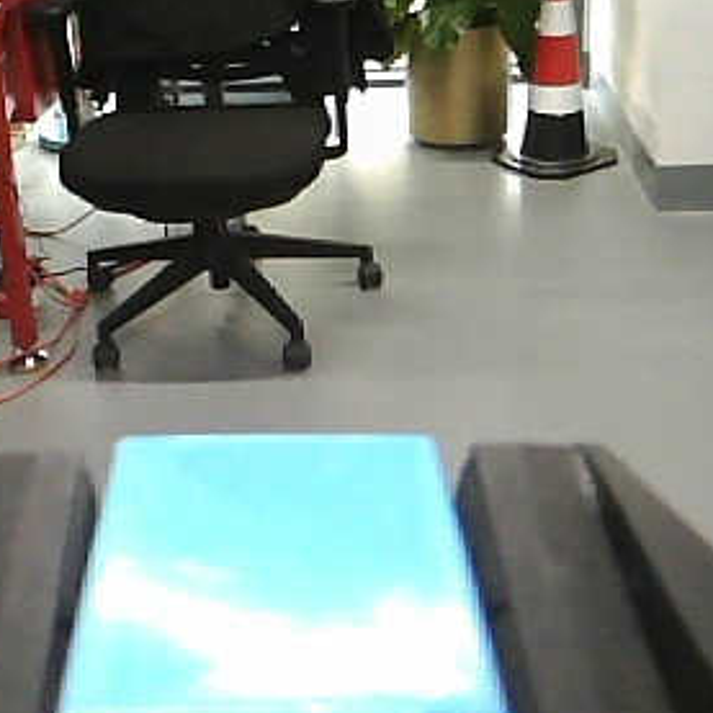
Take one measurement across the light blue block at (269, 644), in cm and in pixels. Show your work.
Real span ≈ 2.8 cm
Endpoints: (70, 644), (492, 644)
Span in pixels = 492 - 70 = 422 px
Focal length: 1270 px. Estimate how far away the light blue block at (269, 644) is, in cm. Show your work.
Distance from the camera = focal length * real span / span in pixels = 1270 * 2.8 / 422 = 8.4 cm
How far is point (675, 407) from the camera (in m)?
2.093
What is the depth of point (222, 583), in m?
0.088
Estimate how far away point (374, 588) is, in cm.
8.9
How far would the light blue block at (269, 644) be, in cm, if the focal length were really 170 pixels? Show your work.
Distance from the camera = focal length * real span / span in pixels = 170 * 2.8 / 422 = 1.1 cm
